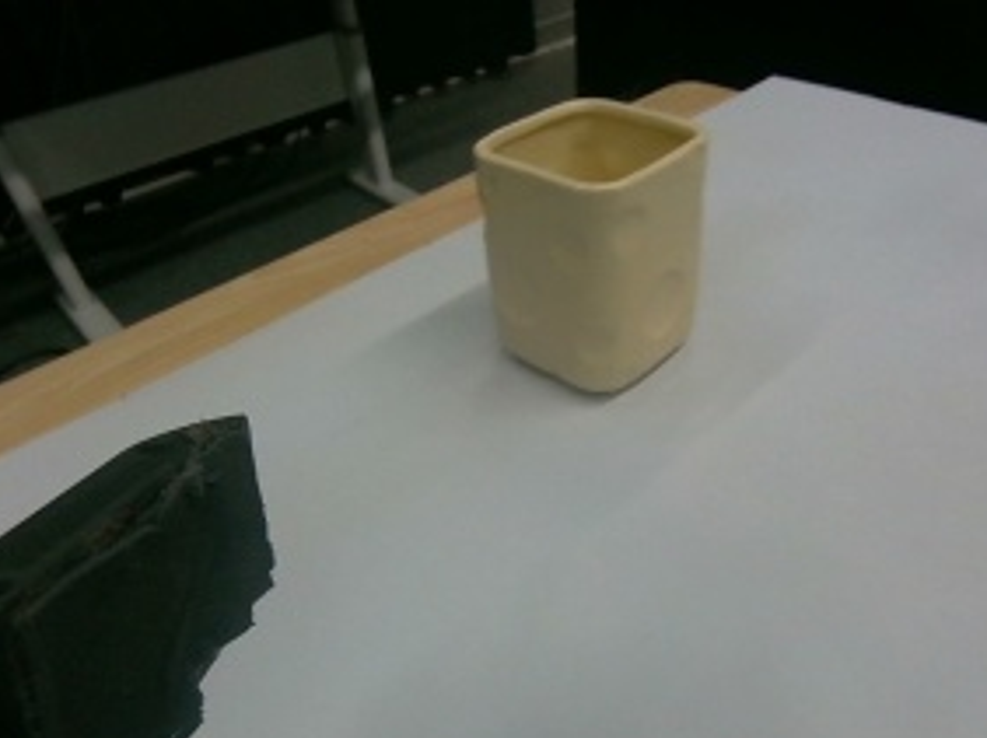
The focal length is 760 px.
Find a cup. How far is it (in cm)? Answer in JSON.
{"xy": [596, 239], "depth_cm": 30.4}
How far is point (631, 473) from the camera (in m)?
0.327
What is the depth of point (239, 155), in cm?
207.2
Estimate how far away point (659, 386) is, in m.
0.368
